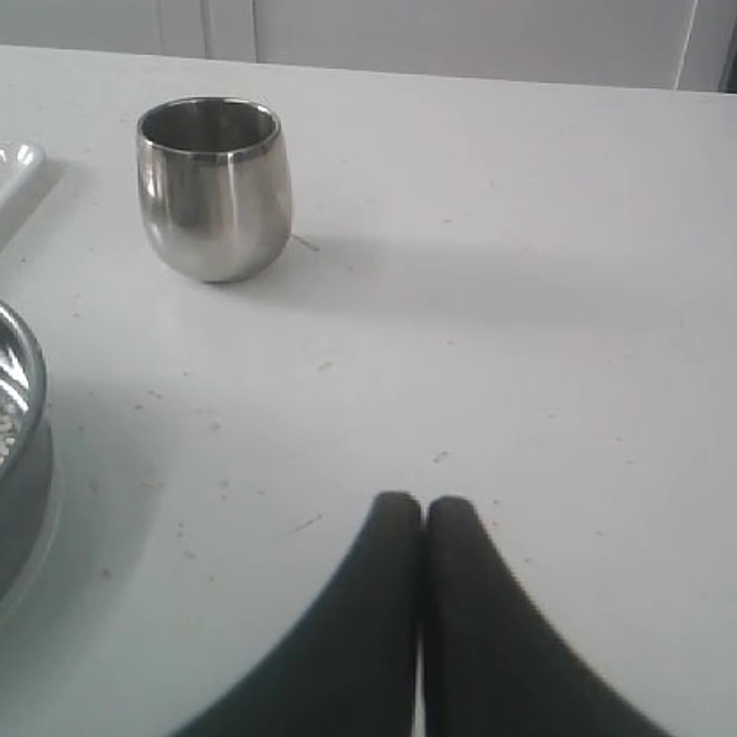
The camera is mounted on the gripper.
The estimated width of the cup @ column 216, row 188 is 7.3 cm.
